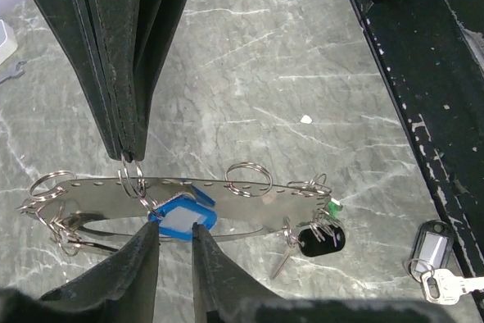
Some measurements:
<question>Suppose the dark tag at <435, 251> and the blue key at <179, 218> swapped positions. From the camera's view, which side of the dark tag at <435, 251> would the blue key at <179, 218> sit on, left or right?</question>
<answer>right</answer>
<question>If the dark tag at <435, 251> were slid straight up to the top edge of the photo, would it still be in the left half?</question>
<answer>no</answer>
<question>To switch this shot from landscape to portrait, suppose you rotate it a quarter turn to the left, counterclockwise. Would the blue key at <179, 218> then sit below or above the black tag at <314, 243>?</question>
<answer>below</answer>
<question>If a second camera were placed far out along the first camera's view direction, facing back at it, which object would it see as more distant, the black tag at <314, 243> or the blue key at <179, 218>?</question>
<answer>the blue key</answer>
